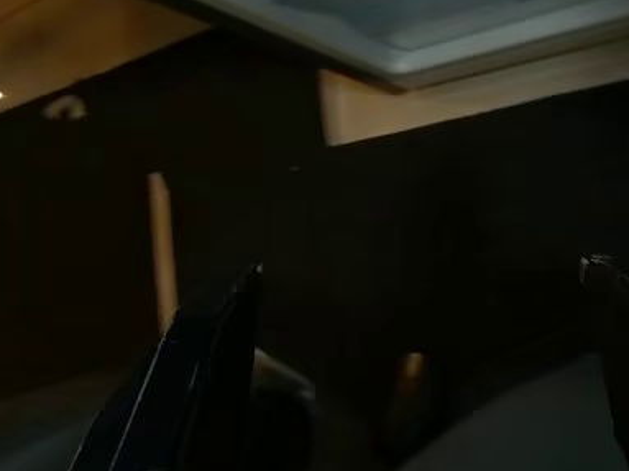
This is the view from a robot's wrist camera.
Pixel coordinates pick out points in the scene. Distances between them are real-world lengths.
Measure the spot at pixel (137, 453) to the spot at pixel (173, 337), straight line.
0.016 m
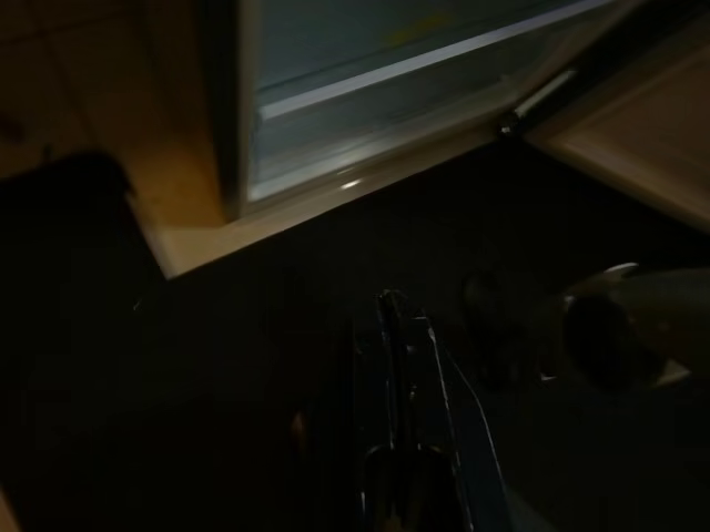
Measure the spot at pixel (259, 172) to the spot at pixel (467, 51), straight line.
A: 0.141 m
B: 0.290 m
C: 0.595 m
B: 0.290 m
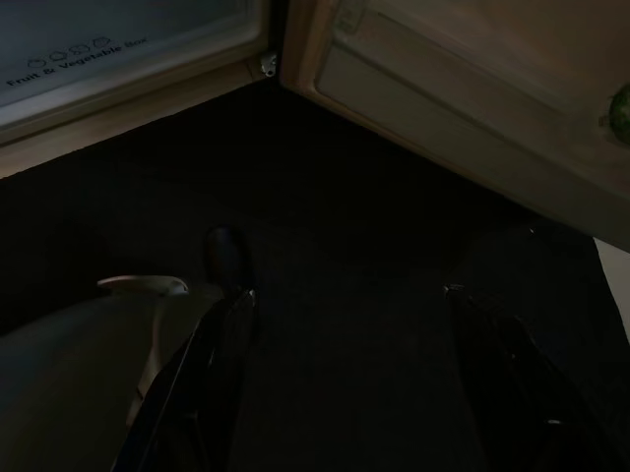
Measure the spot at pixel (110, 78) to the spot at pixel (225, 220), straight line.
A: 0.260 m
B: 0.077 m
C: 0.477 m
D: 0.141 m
A: 0.260 m
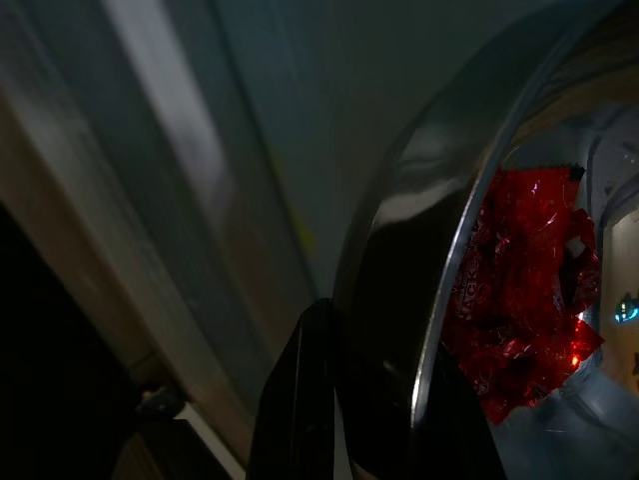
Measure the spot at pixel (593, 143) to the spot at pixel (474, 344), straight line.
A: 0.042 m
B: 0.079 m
B: 0.079 m
